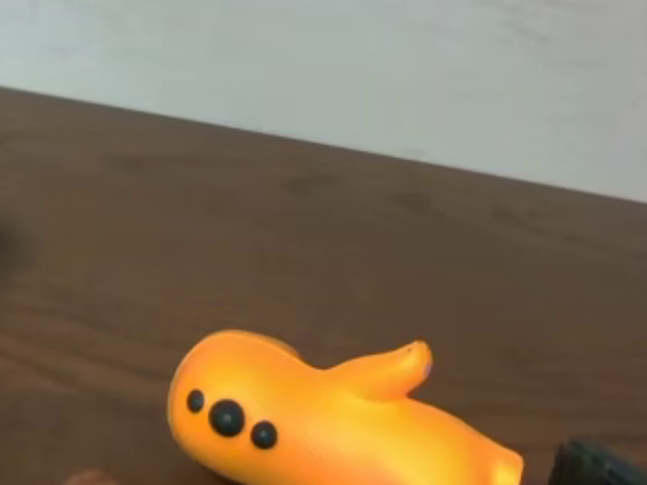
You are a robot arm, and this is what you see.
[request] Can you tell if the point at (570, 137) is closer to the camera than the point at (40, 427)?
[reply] Nope
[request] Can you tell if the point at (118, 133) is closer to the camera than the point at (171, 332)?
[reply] Nope
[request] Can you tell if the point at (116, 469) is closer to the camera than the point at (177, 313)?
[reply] Yep
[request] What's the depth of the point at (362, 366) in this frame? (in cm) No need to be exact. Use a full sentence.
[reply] From where the picture was taken, the point at (362, 366) is about 27 centimeters away.
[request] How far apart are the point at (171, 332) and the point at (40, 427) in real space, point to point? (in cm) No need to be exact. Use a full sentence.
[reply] Going straight from the point at (171, 332) to the point at (40, 427) covers 9 centimeters.
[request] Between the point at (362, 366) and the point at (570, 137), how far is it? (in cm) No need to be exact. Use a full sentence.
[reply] Measured in 3D, the distance from the point at (570, 137) to the point at (362, 366) is 43 centimeters.
